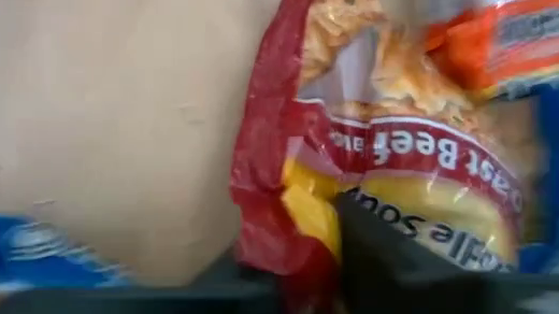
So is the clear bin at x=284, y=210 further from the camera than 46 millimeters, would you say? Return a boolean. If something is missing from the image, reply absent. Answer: absent
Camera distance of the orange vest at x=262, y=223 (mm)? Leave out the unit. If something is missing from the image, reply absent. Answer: absent
